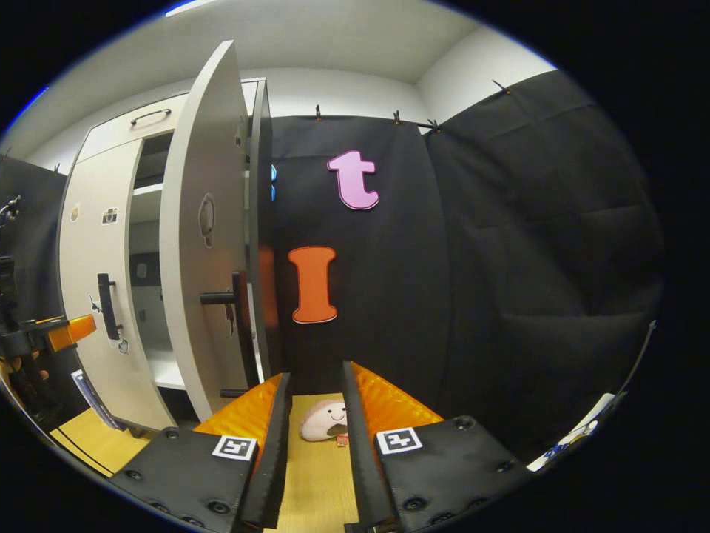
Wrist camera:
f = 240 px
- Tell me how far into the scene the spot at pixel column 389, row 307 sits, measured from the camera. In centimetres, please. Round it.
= 29
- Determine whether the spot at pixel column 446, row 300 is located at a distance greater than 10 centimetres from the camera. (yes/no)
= yes
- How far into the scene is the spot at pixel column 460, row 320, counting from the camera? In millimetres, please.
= 294
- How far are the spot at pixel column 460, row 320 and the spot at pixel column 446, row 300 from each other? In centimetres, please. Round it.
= 4
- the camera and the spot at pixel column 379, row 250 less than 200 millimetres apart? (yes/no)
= no
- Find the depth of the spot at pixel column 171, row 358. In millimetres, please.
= 146
